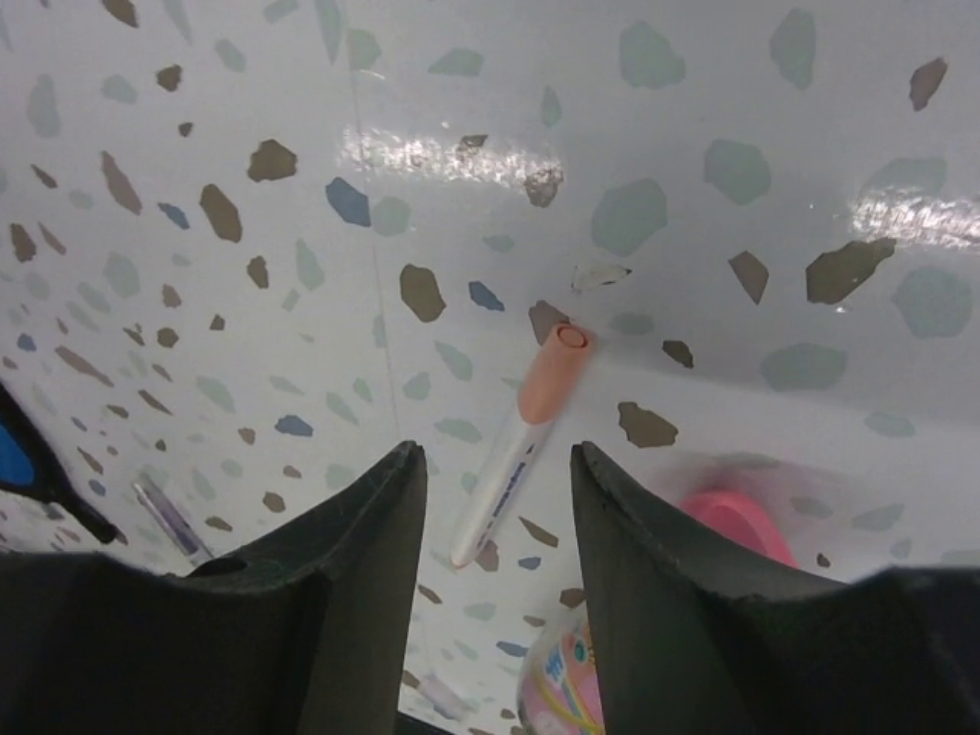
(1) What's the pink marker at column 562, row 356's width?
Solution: 1.4 cm
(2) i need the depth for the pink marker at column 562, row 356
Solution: 17.0 cm
